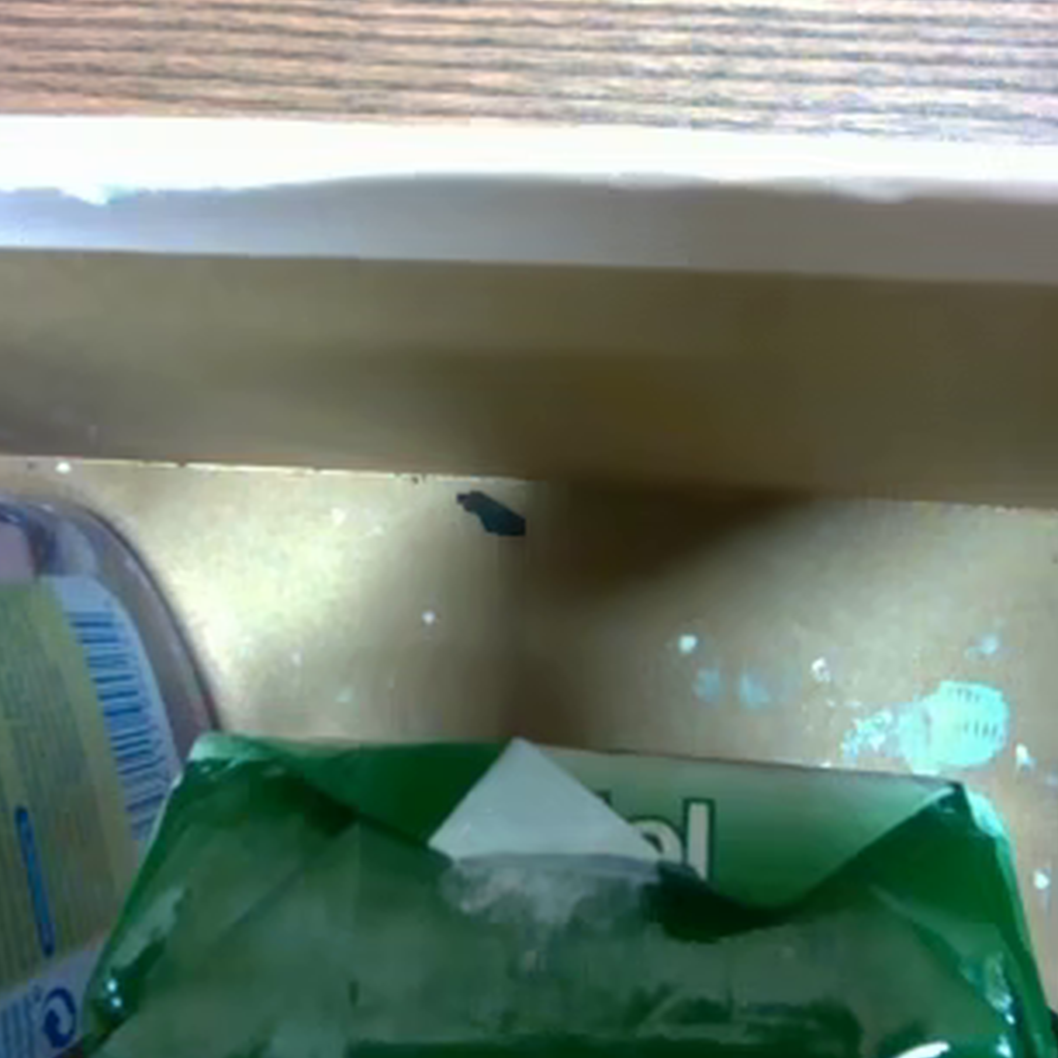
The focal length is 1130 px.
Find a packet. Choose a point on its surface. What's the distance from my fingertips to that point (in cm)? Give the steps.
Where the fingertips would meet: pixel (568, 1012), depth ≈ 9.5 cm
Packet: pixel (523, 983), depth ≈ 6.5 cm
Forward = object depth - fingertip depth = 6.5 - 9.5 = -3.0 cm
Right of the fingertips ≈ -0.3 cm
Down from the fingertips ≈ -1.3 cm
Straight-line distance = √(forward² + right² + down²) = √((-3.0)² + (-0.3)² + (-1.3)²) = 3.3 cm
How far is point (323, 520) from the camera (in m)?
0.151
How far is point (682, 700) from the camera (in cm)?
14.8
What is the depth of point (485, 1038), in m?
0.062
